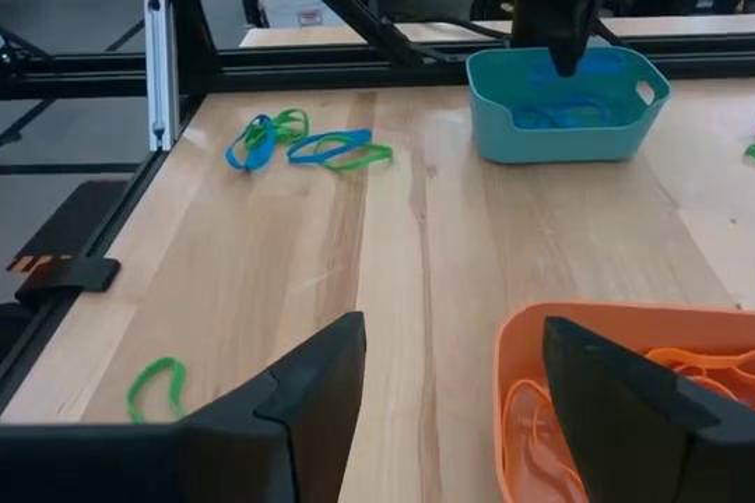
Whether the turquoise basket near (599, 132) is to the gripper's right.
yes

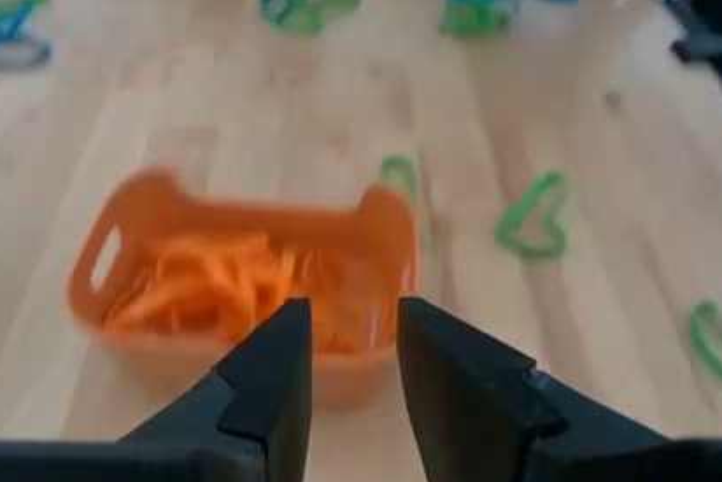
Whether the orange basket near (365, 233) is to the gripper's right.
yes

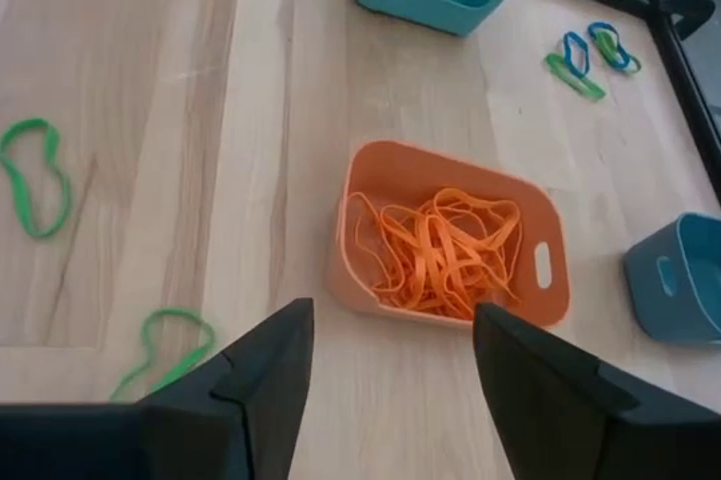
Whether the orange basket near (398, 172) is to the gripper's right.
yes

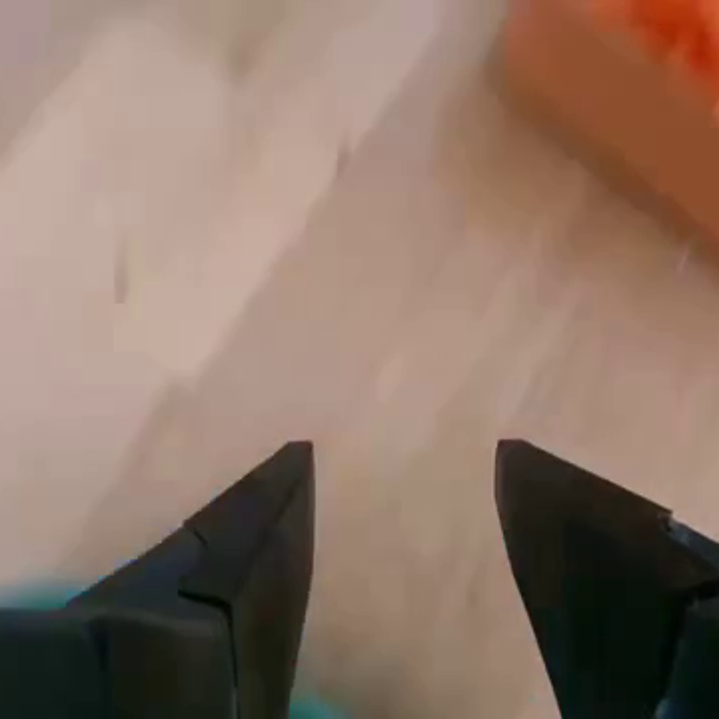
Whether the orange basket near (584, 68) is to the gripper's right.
yes

